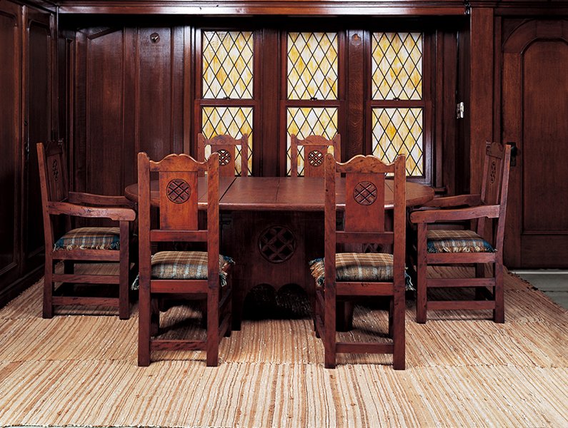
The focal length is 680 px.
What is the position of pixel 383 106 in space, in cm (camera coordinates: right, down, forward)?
(82, -89, 561)

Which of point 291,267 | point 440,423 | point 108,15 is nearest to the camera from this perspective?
point 440,423

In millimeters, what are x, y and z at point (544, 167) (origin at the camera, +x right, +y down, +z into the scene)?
(2034, -360, 5312)

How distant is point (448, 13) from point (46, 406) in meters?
4.08

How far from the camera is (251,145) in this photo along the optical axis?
563cm

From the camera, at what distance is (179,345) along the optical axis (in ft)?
10.1

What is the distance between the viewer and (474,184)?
5230mm

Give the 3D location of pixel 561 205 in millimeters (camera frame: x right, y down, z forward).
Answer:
(2176, -70, 5332)

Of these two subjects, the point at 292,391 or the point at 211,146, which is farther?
the point at 211,146

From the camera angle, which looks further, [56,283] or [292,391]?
[56,283]

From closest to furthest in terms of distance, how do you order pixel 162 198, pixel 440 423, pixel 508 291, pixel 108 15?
pixel 440 423
pixel 162 198
pixel 508 291
pixel 108 15

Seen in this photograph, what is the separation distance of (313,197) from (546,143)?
255cm

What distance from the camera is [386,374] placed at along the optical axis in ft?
9.97

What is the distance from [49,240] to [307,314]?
1.57m

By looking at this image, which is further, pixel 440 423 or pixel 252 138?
pixel 252 138

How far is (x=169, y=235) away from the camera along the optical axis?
3.04 metres

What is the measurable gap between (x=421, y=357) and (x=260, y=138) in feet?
9.26

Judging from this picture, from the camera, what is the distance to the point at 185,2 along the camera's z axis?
5.23 meters

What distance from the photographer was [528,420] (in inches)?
101

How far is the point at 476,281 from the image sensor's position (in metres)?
3.85

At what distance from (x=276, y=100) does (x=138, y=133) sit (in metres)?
1.16

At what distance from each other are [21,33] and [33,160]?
2.85 feet

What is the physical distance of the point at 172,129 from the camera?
5.58 meters
